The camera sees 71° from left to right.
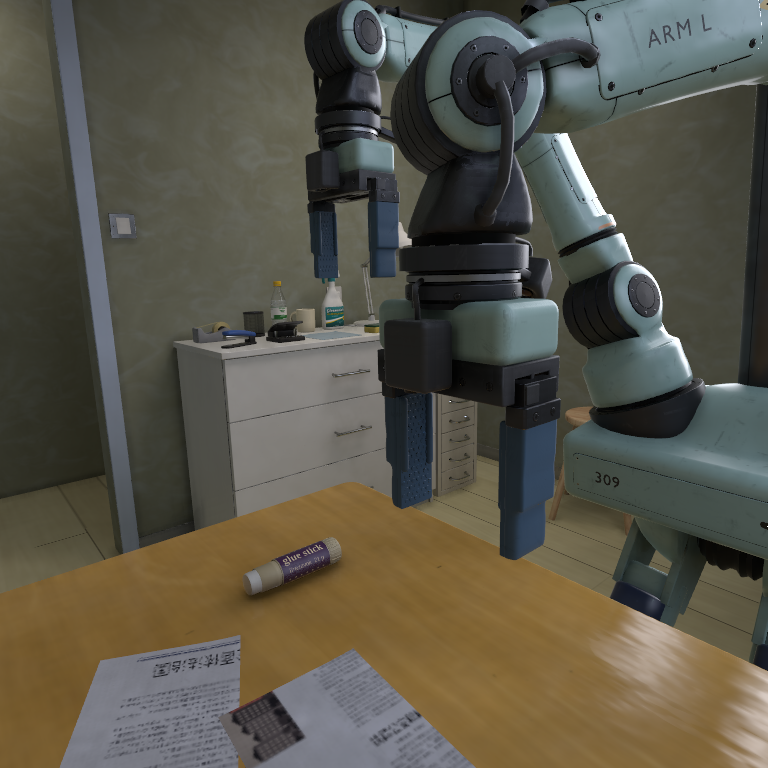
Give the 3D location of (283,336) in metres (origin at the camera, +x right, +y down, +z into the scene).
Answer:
(-0.376, -0.178, 2.017)

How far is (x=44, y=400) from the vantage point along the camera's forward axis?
108.08 inches

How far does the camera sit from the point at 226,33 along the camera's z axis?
80.64 inches

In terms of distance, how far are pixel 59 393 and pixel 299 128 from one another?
1.807 metres

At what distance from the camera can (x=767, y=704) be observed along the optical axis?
35.4 centimetres

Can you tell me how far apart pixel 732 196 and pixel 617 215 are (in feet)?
1.444

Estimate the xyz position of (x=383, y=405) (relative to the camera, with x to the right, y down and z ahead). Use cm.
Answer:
(-0.2, 8.9, 222.7)

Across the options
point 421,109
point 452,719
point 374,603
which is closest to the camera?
point 421,109

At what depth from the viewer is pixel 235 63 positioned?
82.12 inches

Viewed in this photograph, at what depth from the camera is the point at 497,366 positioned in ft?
0.850

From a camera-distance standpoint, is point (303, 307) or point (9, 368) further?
point (9, 368)

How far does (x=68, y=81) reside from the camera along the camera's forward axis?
174.1 cm

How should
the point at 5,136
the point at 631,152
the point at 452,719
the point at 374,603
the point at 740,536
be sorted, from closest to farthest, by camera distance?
the point at 452,719, the point at 374,603, the point at 740,536, the point at 631,152, the point at 5,136

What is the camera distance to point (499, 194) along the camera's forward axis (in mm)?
251

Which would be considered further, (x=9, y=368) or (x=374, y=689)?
(x=9, y=368)

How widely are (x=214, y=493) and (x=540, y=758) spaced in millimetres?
1837

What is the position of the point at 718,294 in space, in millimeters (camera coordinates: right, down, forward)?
(1294, -346, 2085)

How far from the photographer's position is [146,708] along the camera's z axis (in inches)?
14.25

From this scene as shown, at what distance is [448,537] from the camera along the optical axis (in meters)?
0.585

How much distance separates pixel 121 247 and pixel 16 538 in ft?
4.386

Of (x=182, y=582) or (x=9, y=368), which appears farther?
(x=9, y=368)

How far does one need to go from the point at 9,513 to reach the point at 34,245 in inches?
50.56

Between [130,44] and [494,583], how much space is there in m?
2.142
